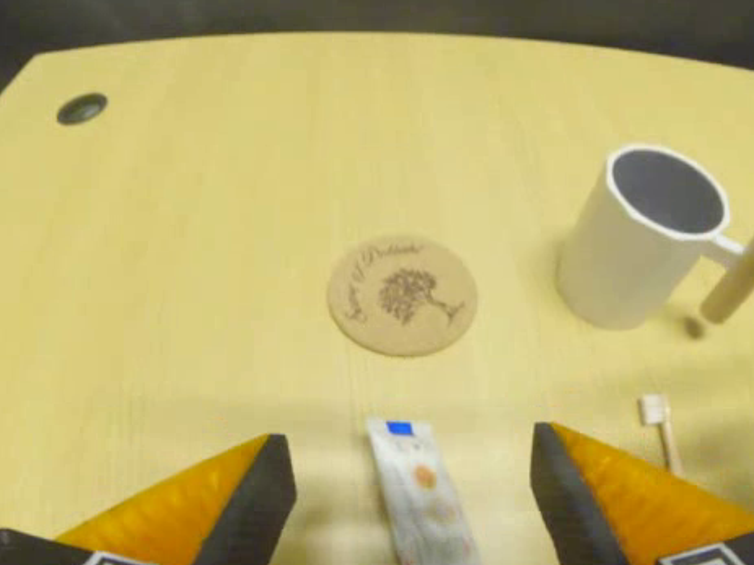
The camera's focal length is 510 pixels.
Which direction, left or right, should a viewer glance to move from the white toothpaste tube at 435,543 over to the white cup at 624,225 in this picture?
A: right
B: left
A: right
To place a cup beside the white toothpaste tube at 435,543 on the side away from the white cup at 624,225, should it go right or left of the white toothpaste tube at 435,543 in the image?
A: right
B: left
B: left
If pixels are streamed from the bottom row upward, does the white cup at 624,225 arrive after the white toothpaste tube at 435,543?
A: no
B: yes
B: yes
